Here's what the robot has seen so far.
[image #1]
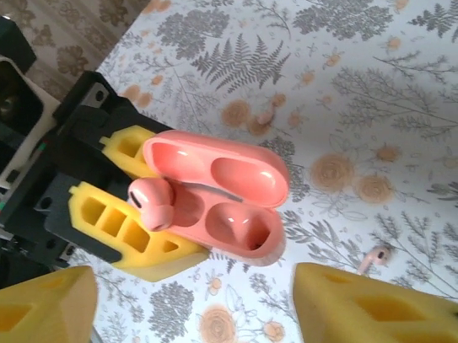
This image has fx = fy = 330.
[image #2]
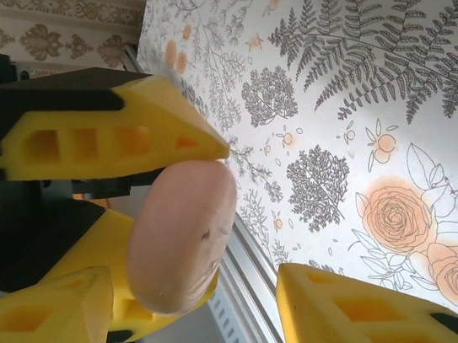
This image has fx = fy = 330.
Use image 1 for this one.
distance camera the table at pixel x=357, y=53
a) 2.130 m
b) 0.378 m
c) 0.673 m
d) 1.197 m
b
